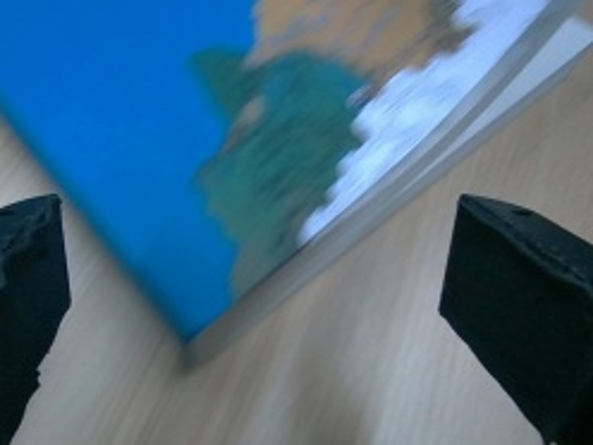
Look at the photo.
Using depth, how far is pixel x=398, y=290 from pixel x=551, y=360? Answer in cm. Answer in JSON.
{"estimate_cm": 7.1}
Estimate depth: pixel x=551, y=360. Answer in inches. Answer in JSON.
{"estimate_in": 3.2}
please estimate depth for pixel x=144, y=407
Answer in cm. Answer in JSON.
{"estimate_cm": 12.3}
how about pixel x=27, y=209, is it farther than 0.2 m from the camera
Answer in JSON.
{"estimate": false}
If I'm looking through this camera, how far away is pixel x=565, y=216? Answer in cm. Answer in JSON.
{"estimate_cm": 17.4}
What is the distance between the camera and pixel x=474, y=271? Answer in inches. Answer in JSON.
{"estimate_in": 3.8}
